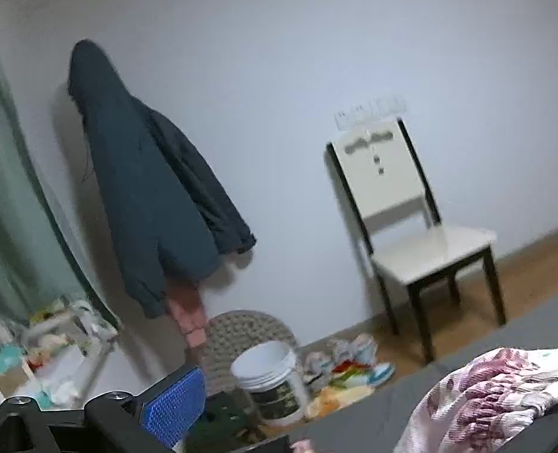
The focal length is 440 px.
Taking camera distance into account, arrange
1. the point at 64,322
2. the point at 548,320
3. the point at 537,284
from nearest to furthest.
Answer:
the point at 548,320 < the point at 64,322 < the point at 537,284

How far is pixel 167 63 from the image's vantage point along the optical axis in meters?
1.724

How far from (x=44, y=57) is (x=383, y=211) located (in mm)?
1651

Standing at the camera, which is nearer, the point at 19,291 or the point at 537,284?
the point at 19,291

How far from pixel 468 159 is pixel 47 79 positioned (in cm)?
193.7

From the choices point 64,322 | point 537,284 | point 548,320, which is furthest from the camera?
point 537,284

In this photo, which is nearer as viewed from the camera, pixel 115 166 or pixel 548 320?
pixel 548 320

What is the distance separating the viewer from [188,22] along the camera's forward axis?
1.706m

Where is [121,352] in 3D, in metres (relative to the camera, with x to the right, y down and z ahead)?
(-0.568, 0.432, 1.454)

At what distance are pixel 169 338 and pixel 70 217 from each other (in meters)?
0.669

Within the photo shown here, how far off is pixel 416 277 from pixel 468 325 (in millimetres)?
478

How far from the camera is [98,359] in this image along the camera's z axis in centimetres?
122.0

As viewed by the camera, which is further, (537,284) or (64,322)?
(537,284)

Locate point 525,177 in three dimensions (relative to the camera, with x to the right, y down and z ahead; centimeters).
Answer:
(123.4, -27.0, 198.6)

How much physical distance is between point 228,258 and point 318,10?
114.3 centimetres

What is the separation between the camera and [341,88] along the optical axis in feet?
6.001

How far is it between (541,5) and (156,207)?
2166 mm

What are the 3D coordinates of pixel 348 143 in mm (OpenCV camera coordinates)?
(288, -351, 1818)

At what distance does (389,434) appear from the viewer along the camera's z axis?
0.697 meters

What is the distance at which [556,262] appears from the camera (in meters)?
1.857

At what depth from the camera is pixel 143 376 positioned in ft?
5.056

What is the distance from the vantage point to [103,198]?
133.8 cm

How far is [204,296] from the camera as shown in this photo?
1.882 m
